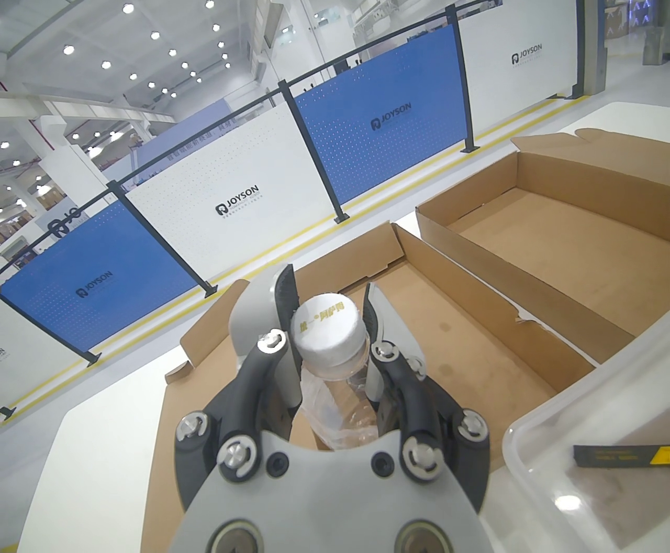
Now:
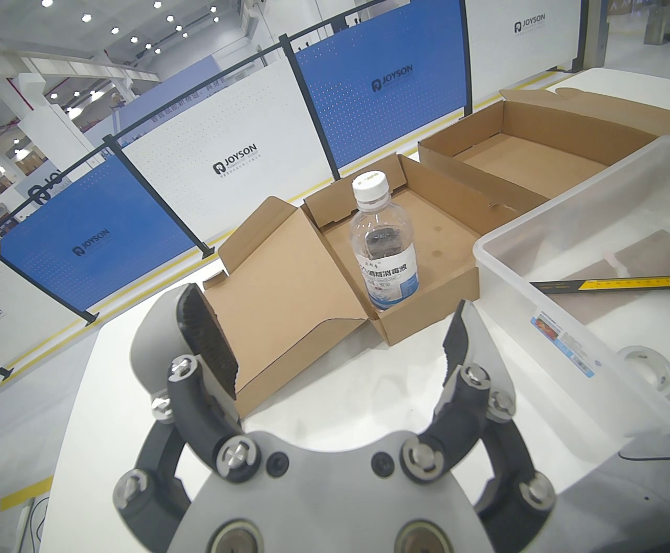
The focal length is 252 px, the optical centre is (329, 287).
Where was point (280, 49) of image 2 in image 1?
[281, 94]
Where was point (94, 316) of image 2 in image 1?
[96, 356]
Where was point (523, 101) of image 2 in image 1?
[542, 153]
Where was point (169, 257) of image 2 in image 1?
[172, 297]
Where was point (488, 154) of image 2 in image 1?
[502, 217]
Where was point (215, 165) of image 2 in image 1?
[218, 207]
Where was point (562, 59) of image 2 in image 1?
[562, 86]
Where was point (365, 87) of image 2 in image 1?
[365, 126]
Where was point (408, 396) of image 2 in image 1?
out of view
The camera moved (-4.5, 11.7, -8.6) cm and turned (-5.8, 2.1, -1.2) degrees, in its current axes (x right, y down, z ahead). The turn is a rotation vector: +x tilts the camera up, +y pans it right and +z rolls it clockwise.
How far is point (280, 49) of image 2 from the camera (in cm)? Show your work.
Same point in image 1: (281, 94)
Lens distortion: too large to triangulate
Depth ≈ 181.3 cm
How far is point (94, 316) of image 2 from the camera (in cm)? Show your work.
Same point in image 1: (96, 356)
Lens distortion: too large to triangulate
Depth ≈ 253.1 cm
